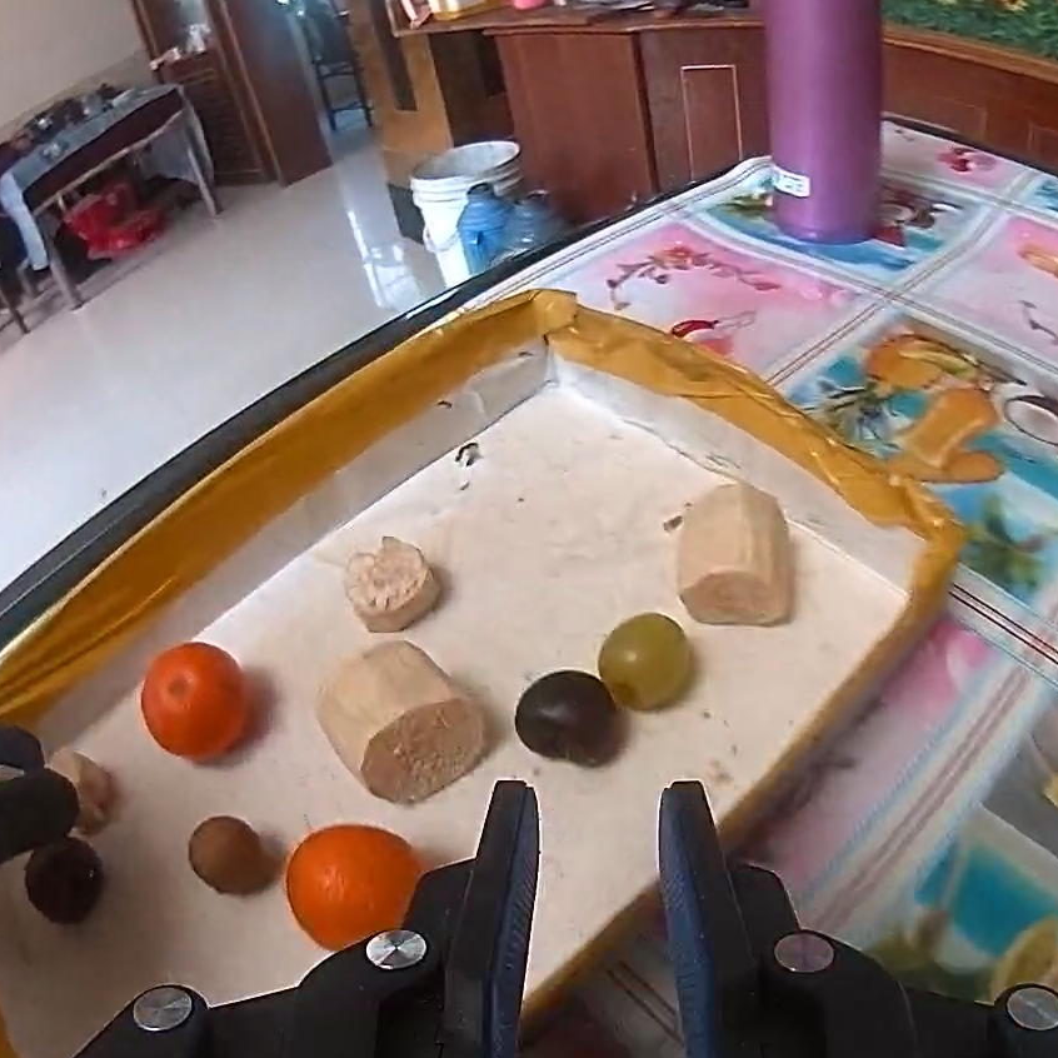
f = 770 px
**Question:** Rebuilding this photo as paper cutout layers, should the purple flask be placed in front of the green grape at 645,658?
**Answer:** No.

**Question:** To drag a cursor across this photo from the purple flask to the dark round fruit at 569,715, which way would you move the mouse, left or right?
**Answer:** Left.

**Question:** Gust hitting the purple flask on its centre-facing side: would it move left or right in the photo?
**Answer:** Right.

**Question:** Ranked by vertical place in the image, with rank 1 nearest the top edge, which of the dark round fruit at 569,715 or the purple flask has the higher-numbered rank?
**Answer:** The dark round fruit.

